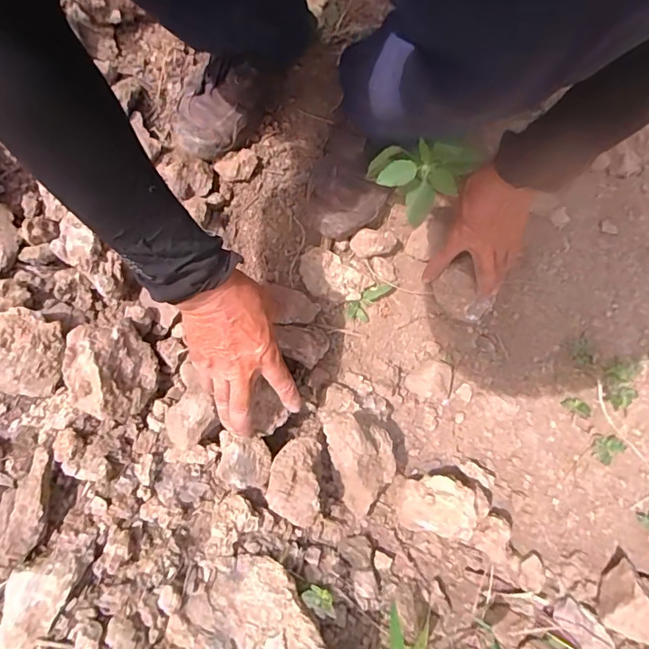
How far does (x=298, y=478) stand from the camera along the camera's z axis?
1.495 ft

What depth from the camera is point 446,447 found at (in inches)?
22.63

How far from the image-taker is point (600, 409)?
0.616 metres

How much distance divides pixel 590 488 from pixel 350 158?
49.9cm

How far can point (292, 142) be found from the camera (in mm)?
622

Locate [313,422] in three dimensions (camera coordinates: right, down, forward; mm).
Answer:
(-15, 115, 551)

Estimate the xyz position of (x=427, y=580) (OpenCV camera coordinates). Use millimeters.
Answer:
(113, 286, 541)

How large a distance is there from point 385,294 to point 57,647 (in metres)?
0.509

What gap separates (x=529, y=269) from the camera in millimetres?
652

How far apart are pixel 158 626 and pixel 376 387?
0.325m

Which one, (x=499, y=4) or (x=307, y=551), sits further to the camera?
(x=307, y=551)

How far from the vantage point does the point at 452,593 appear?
21.55 inches

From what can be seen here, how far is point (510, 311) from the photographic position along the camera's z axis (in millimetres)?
637

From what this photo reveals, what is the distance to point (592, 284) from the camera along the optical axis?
0.662 metres

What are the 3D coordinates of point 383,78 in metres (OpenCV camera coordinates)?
(0.046, -0.197, 0.361)

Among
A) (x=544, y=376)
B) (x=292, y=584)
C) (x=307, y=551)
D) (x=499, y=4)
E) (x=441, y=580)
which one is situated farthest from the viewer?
(x=544, y=376)

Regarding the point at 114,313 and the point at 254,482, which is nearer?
the point at 254,482

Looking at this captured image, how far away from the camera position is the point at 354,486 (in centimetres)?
49.3

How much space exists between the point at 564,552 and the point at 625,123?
0.461 meters

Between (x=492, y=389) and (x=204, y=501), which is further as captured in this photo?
(x=492, y=389)

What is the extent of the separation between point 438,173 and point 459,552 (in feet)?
1.406

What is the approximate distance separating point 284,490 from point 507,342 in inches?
14.00

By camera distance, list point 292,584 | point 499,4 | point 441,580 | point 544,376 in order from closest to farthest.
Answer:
point 499,4 < point 292,584 < point 441,580 < point 544,376
